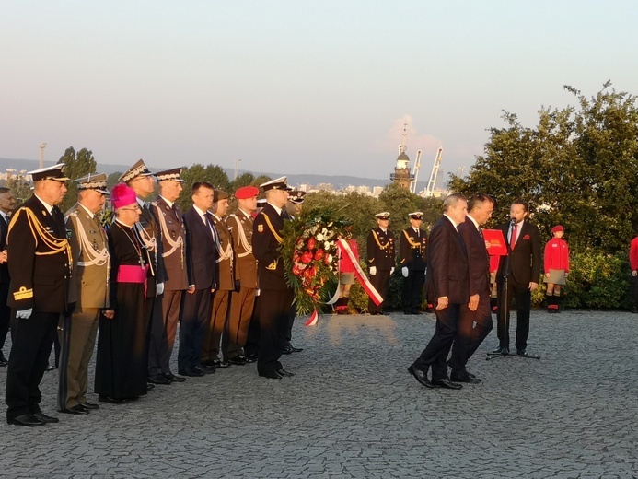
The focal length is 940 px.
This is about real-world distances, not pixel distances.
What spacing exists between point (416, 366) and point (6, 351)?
5.68m

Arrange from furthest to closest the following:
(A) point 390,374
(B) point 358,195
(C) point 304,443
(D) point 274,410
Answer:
(B) point 358,195 → (A) point 390,374 → (D) point 274,410 → (C) point 304,443

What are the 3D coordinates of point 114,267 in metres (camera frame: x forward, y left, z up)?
(9.09, 1.97, -0.27)

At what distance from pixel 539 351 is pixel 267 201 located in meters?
4.83

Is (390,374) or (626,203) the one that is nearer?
(390,374)

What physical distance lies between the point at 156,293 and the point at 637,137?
2088cm

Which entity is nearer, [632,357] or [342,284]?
[632,357]

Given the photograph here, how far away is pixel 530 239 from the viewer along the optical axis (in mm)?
12859

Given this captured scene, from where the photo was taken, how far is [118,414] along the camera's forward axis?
27.9ft

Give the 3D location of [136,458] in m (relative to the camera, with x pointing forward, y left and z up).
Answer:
(6.81, 1.32, -1.58)

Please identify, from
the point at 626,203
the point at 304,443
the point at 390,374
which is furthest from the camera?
the point at 626,203

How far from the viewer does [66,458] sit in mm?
6773

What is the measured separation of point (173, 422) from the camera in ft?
26.7

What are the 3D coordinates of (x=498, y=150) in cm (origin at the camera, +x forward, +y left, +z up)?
(2858, -544, 269)

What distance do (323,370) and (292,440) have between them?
12.4 feet

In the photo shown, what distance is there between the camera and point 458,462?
686 centimetres

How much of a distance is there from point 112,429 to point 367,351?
5659 mm

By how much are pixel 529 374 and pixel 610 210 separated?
666 inches

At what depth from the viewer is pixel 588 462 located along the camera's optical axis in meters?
6.92

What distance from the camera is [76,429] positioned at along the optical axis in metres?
7.77

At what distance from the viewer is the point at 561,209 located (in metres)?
27.4

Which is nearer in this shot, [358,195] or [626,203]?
[626,203]

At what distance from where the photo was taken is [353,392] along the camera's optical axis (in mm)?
9672
